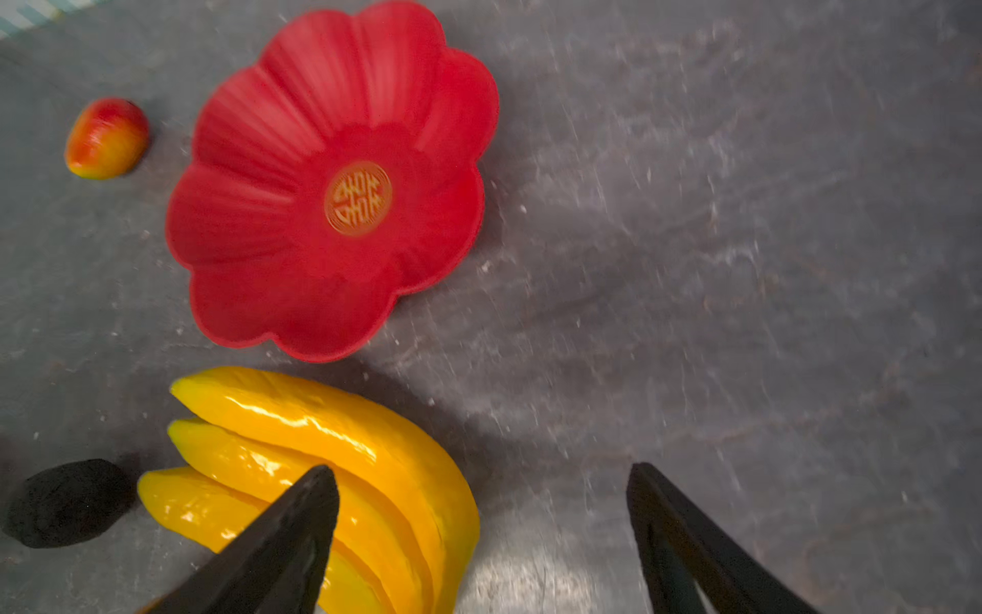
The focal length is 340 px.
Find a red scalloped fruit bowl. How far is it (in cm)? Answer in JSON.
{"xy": [325, 214], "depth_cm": 28.7}
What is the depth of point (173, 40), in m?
0.398
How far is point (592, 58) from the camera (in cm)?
26.3
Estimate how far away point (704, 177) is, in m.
0.224
